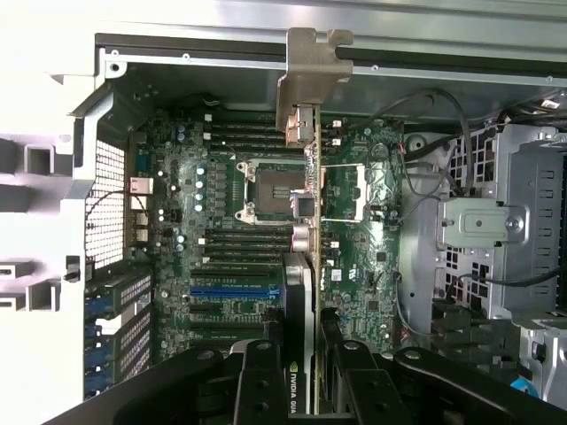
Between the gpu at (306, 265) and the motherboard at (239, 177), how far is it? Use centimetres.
27.0

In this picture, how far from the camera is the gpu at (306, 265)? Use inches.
5.8

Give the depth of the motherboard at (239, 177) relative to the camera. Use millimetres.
402

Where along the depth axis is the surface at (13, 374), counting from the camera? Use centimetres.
41.1

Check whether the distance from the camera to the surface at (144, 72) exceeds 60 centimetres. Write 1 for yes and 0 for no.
0

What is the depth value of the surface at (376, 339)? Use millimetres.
417

